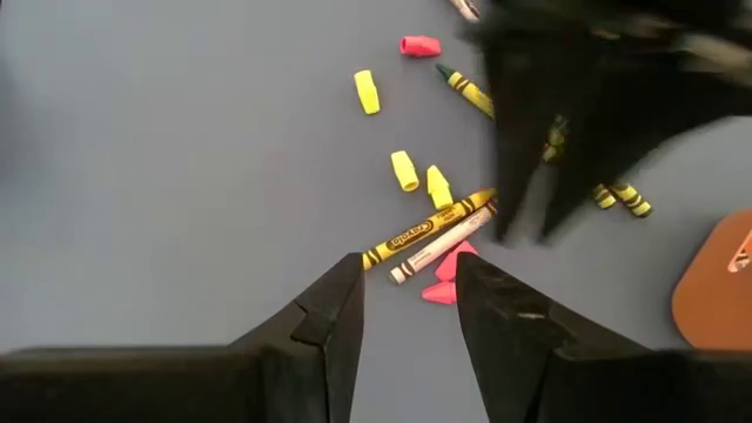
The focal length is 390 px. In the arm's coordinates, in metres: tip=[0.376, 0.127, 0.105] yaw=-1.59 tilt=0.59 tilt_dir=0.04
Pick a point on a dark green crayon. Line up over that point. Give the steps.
Dark green crayon: pixel (468, 89)
Going straight down, the gripper lands at: (403, 289)
Offset right in the image ≈ 0.041 m
Offset up in the image ≈ 0.117 m
Image right, in the arm's axes = (cos(yaw), sin(yaw)) = (cos(-1.59), sin(-1.59)) = (-0.019, -1.000)
Image up, in the arm's axes = (-sin(yaw), cos(yaw)) = (1.000, -0.019)
Move = offset right × image right + offset up × image up = 0.041 × (-0.019, -1.000) + 0.117 × (1.000, -0.019) = (0.116, -0.043) m
Goal = tip + move = (0.376, 0.127) + (0.116, -0.043) = (0.492, 0.084) m
Distance to move = √(0.116² + (-0.043)²) = 0.124 m
Lined up already (within 0.02 m)? 0.124 ≥ 0.02, so no
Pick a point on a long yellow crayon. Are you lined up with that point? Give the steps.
Long yellow crayon: pixel (425, 230)
Going straight down, the gripper lands at: (403, 289)
Offset right in the image ≈ 0.013 m
Offset up in the image ≈ 0.032 m
Image right, in the arm's axes = (cos(yaw), sin(yaw)) = (cos(-1.59), sin(-1.59)) = (-0.019, -1.000)
Image up, in the arm's axes = (-sin(yaw), cos(yaw)) = (1.000, -0.019)
Move = offset right × image right + offset up × image up = 0.013 × (-0.019, -1.000) + 0.032 × (1.000, -0.019) = (0.032, -0.014) m
Goal = tip + move = (0.376, 0.127) + (0.032, -0.014) = (0.408, 0.113) m
Distance to move = √(0.032² + (-0.014)²) = 0.035 m
Lined up (within 0.02 m)? 0.035 ≥ 0.02, so no
